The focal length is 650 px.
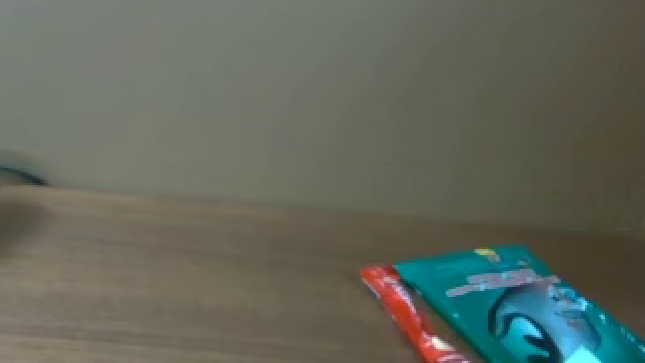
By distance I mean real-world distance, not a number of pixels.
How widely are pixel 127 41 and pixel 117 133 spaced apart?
0.286 ft

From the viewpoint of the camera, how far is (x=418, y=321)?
0.48 m

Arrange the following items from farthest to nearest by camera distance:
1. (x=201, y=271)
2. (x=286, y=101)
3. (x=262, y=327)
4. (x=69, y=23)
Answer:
(x=286, y=101) → (x=69, y=23) → (x=201, y=271) → (x=262, y=327)

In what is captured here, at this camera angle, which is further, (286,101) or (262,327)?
(286,101)

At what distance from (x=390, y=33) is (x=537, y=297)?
266 mm

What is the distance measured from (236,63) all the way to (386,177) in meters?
0.19

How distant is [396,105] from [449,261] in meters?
0.17

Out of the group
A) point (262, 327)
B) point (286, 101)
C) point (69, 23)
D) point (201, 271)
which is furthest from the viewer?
point (286, 101)

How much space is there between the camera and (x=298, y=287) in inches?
20.36

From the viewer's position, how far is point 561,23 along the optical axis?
0.64 meters

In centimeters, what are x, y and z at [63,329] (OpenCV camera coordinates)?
(-16.9, 9.7, 40.8)

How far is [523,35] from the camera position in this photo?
640mm

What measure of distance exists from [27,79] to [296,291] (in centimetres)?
30.6

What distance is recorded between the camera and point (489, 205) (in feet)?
2.33

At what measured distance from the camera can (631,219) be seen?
2.461 feet

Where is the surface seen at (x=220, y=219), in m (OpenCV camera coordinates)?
(-0.096, 0.036, 0.602)

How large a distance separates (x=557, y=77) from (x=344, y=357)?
14.93 inches

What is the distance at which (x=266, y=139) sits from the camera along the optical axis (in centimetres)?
63.0

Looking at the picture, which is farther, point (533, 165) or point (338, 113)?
point (533, 165)

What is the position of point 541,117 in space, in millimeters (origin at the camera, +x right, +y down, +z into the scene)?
(217, -64, 678)

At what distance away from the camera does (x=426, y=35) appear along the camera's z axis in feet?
2.04

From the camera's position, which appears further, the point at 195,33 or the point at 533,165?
the point at 533,165

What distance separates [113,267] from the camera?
0.49m
